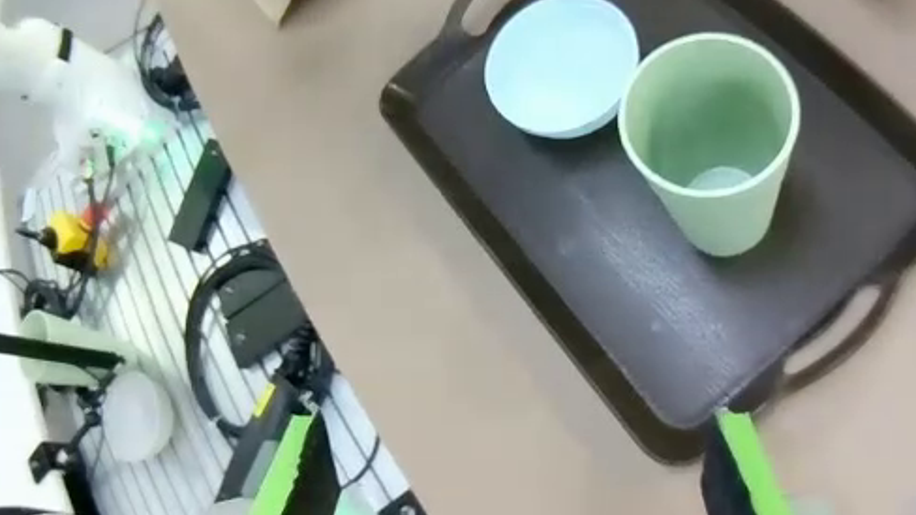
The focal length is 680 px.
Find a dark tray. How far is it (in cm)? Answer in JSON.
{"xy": [678, 335], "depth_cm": 46.3}
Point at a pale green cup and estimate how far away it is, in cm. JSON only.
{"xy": [712, 109], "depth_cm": 39.4}
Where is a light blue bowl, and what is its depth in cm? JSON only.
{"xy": [562, 62], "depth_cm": 49.6}
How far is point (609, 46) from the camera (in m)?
0.482
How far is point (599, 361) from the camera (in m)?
0.487
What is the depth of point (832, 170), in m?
0.445
